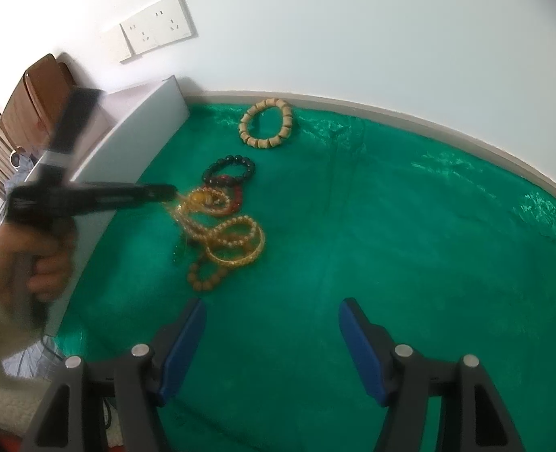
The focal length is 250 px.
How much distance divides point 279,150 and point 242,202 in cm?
10.2

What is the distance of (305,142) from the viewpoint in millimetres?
352

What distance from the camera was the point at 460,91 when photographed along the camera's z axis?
22.5 cm

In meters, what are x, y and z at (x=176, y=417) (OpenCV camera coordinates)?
(-0.104, 0.198, 0.183)

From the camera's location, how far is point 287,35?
0.888 feet

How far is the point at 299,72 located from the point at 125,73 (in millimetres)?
419

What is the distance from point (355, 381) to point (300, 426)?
67 millimetres

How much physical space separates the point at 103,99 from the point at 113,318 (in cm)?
53.9

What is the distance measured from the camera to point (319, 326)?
0.222m

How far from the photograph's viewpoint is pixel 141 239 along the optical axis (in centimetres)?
30.8

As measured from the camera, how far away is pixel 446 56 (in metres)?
0.200

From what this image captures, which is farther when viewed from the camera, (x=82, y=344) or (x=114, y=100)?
(x=114, y=100)

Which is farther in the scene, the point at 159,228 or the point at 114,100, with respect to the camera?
the point at 114,100

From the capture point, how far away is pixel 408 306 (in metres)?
0.216

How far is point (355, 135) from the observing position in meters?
0.324

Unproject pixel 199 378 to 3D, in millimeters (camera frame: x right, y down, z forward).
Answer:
(-78, 153, 206)

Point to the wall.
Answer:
[356,15]

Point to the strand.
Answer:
[197, 230]

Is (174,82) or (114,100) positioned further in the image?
(114,100)
